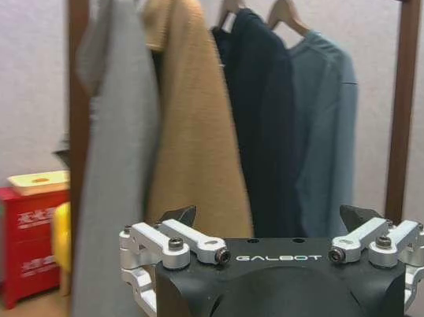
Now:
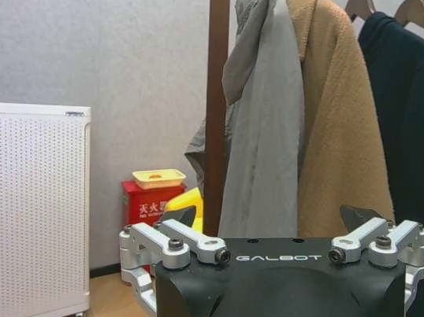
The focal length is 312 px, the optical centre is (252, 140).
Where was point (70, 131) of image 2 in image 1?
out of view
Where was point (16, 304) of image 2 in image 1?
out of view
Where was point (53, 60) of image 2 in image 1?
out of view
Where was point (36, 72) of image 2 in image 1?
out of view
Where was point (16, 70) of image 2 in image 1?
out of view
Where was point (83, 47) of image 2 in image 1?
out of view
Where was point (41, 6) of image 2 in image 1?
out of view
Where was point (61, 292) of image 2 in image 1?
out of view
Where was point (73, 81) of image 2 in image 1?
out of view
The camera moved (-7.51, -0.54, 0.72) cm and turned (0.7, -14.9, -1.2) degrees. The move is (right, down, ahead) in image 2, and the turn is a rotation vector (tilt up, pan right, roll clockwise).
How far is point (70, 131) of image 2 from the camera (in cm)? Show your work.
Match in image 1: out of view, so can't triangulate
Depth by eye ≈ 105.7 cm
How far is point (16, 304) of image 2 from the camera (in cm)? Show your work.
Match in image 1: out of view, so can't triangulate
Depth by eye ≈ 104.5 cm
